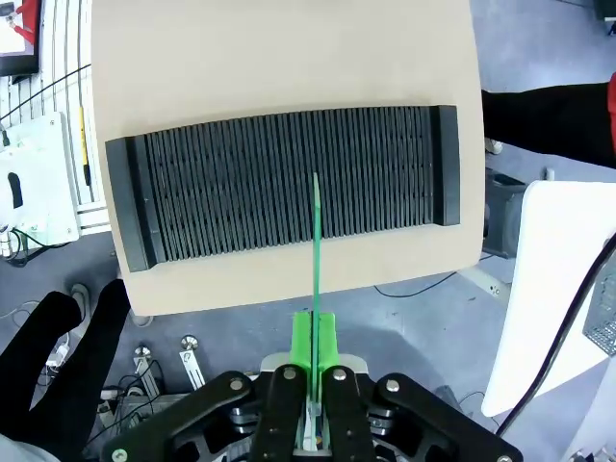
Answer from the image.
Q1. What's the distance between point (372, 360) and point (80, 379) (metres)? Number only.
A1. 1.38

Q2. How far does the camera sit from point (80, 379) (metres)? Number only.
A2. 0.78

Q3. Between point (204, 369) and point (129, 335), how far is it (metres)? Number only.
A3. 0.40

